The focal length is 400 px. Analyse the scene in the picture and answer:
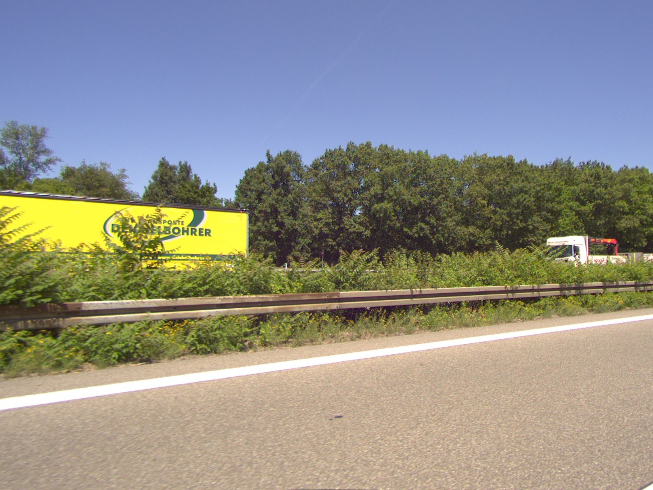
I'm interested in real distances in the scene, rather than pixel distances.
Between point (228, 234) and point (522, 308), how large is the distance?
1338cm

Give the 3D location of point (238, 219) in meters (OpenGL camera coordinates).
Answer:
(-4.20, 1.17, -19.20)

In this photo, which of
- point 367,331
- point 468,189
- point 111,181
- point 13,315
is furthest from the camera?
point 468,189

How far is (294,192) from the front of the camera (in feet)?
183

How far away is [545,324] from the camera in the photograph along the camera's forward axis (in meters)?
8.01

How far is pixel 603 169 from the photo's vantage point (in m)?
70.5

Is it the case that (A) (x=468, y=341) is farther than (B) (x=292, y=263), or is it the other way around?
(B) (x=292, y=263)

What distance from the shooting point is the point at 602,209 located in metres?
73.0

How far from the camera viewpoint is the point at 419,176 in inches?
2304

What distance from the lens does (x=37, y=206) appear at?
1535cm

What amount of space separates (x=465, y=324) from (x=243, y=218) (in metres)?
13.5

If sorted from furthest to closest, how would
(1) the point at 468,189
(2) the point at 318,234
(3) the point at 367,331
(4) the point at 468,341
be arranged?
(2) the point at 318,234 > (1) the point at 468,189 > (3) the point at 367,331 > (4) the point at 468,341

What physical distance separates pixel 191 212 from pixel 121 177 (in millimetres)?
46495

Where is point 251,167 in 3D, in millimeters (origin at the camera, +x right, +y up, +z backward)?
(-11997, 11910, -64407)

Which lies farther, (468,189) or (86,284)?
(468,189)

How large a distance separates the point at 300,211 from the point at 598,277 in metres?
47.2

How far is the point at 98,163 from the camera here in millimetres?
54593

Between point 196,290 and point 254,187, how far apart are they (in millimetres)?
51876

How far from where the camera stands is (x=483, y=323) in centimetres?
808

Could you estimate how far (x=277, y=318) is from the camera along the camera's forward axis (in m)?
6.88

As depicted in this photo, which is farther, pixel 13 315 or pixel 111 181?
pixel 111 181

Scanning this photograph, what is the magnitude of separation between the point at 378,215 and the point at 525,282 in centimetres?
4827

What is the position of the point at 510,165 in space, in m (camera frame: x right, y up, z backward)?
(29.30, 12.18, -63.52)
